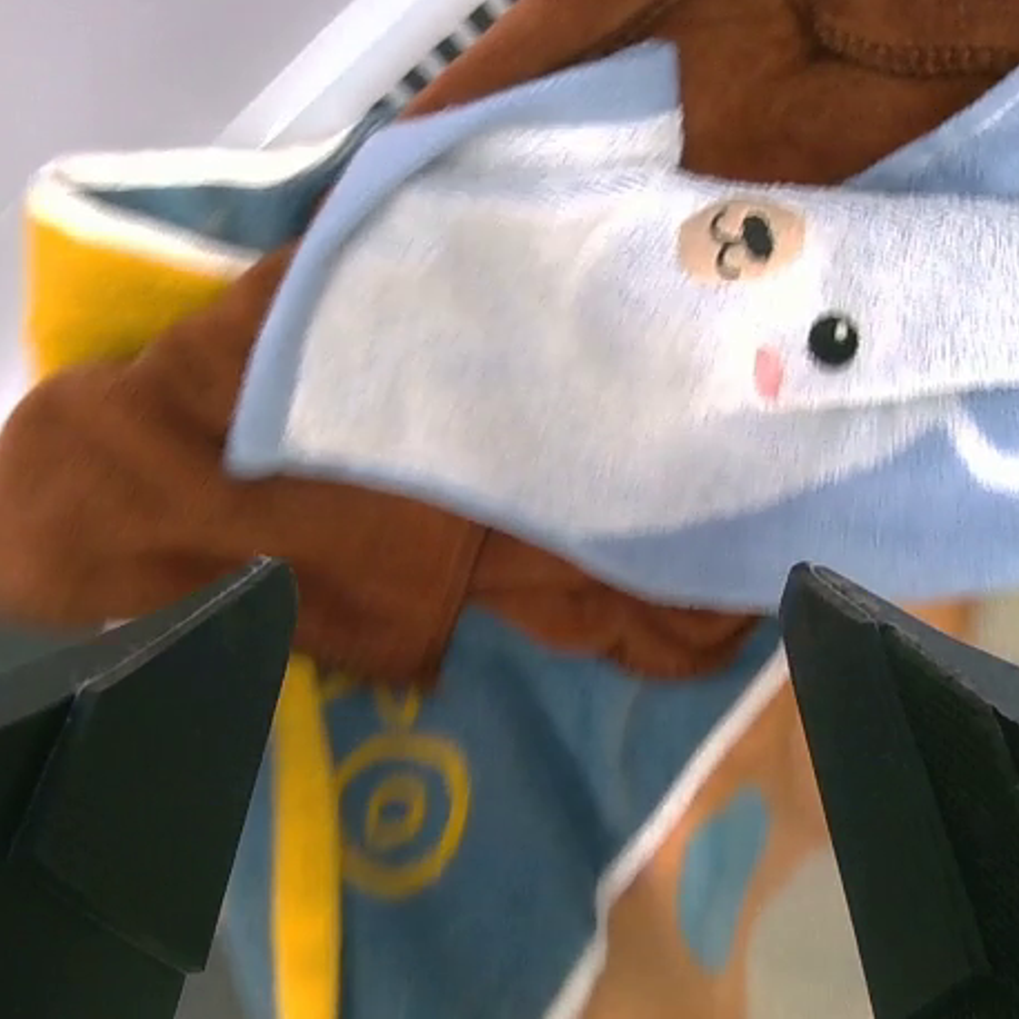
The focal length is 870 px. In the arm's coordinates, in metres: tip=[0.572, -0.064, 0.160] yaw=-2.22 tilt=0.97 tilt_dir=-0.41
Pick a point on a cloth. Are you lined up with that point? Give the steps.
Cloth: pixel (817, 67)
Spot straight below the gripper: (649, 568)
Error right in the image ≈ 0.044 m
Error up in the image ≈ 0.131 m
Image right, in the arm's axes = (cos(yaw), sin(yaw)) = (cos(-2.22), sin(-2.22)) = (-0.605, -0.797)
Image up, in the arm's axes = (-sin(yaw), cos(yaw)) = (0.797, -0.605)
Move = error right * image right + error up * image up = 0.044 * (-0.605, -0.797) + 0.131 * (0.797, -0.605) = (0.078, -0.114) m
New position = tip + move = (0.572, -0.064) + (0.078, -0.114) = (0.650, -0.178) m
Length of the move = sqrt(0.078^2 + (-0.114)^2) = 0.138 m
Lined up (within 0.02 m)? 0.138 >= 0.02, so no
